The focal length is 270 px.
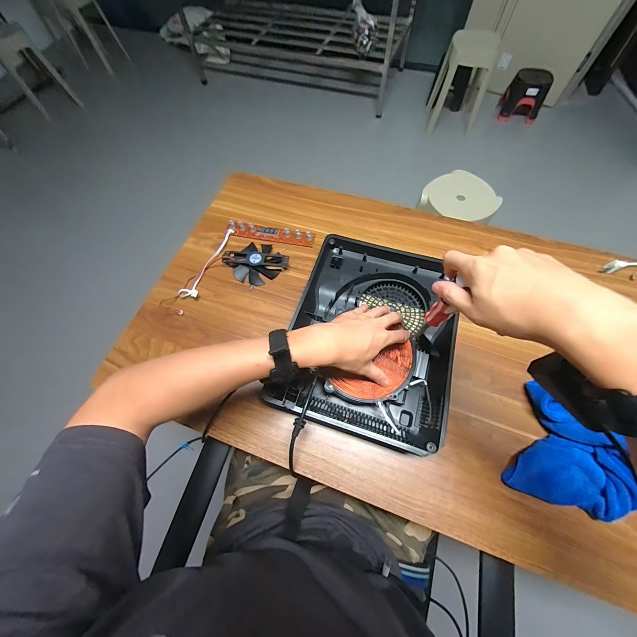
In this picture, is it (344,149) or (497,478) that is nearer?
(497,478)

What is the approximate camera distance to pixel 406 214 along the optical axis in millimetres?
637

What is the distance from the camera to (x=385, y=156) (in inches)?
83.95

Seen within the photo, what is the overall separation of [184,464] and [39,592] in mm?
477

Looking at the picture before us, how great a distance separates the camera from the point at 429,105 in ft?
6.408

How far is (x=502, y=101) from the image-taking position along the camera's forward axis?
2.028 metres

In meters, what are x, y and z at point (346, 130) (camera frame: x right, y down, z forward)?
(0.228, -1.508, 2.193)

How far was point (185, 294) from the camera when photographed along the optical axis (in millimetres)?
570

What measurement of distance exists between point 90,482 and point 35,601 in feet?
0.237

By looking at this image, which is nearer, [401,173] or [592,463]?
[592,463]

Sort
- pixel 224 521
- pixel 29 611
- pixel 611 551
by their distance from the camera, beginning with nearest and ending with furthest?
pixel 29 611, pixel 611 551, pixel 224 521

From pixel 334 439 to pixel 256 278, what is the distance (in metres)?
0.345

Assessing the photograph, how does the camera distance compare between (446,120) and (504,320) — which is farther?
(446,120)

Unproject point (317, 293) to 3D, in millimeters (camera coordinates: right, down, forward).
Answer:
(-2, -48, 529)

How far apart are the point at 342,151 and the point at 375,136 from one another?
279 millimetres

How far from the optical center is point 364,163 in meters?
2.209

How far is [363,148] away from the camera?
2.184 m

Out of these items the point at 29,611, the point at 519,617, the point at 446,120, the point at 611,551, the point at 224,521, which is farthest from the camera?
the point at 446,120

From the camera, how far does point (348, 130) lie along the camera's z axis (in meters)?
2.192

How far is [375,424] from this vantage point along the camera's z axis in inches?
17.32

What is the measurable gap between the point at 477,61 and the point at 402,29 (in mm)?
815

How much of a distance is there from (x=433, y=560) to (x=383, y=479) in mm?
391

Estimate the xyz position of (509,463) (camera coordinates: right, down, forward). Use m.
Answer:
(0.291, 0.221, 0.417)
